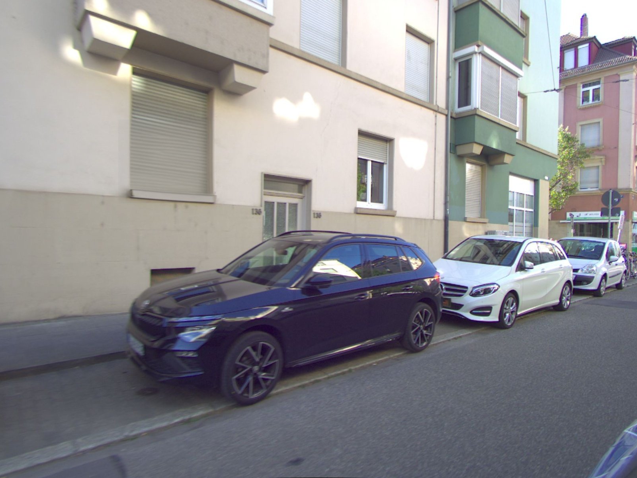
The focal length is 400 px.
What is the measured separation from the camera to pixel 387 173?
11117mm

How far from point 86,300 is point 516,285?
710cm

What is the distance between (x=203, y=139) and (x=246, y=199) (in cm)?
138

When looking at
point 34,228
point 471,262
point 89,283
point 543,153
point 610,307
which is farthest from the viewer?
point 543,153

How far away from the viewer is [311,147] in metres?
9.09

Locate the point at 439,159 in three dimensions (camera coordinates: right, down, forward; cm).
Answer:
(384, -241, 1248)

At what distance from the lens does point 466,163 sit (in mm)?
13465

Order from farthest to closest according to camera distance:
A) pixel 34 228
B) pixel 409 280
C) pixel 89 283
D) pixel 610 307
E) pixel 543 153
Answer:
pixel 543 153, pixel 610 307, pixel 89 283, pixel 34 228, pixel 409 280

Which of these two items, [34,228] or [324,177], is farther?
[324,177]

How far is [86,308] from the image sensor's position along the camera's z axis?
6144mm

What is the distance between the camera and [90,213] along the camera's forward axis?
6.16 metres

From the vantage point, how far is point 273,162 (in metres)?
8.40

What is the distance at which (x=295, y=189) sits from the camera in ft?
31.5

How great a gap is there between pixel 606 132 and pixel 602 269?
2561 centimetres

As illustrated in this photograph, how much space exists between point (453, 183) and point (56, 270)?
11.2 m

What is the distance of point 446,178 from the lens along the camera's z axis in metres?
12.7

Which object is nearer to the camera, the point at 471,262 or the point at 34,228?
the point at 34,228

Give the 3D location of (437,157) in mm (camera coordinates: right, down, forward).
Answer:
(3749, -2467, 12379)

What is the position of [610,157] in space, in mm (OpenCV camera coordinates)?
(22222, -5928, 29920)

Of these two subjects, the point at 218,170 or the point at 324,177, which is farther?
the point at 324,177

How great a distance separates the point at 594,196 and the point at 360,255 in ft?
110

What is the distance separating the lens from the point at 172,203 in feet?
23.0

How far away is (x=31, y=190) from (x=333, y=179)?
19.5 ft
